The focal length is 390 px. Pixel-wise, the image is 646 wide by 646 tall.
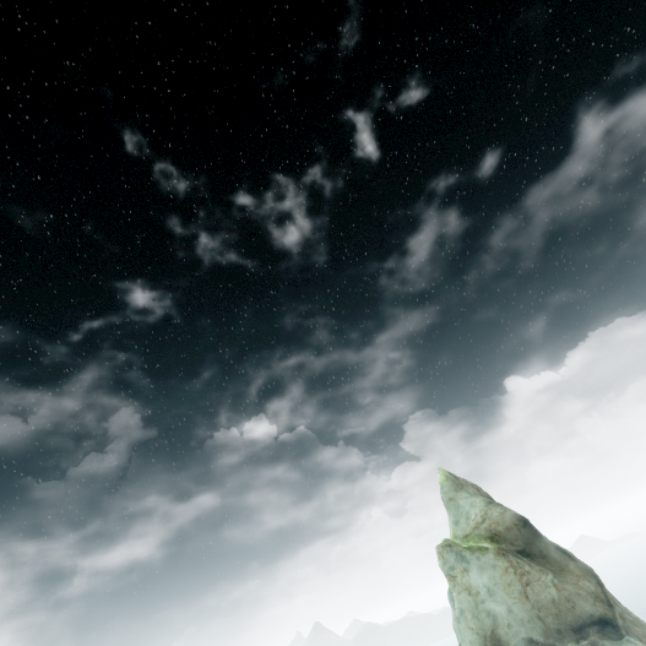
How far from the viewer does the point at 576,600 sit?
2869 cm

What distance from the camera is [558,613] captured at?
92.9ft

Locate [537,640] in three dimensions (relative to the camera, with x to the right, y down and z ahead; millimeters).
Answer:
(16034, 24716, 27659)

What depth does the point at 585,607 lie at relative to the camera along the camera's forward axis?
28.4 meters

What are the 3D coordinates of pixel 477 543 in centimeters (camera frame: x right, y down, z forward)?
(1396, 2114, 3394)

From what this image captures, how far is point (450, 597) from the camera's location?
122 feet

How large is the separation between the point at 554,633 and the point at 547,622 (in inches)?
28.6

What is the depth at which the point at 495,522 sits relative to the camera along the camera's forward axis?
113ft

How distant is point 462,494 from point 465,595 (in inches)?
350

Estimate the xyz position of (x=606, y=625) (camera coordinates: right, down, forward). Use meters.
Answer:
(21.28, 23.77, 27.77)

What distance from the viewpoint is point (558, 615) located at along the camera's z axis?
28217 mm

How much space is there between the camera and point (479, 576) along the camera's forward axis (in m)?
32.0

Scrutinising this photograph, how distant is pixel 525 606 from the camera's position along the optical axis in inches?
1149

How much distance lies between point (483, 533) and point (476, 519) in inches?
57.5

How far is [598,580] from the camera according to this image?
30.3 m
